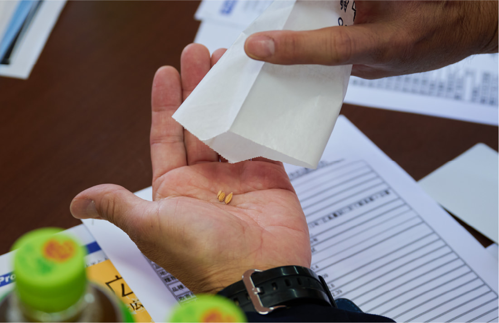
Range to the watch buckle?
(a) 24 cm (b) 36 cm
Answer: b
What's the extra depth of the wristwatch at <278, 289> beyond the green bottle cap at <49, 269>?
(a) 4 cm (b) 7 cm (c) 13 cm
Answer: c
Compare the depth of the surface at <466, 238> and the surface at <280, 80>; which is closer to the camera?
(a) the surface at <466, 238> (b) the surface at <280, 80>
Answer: b
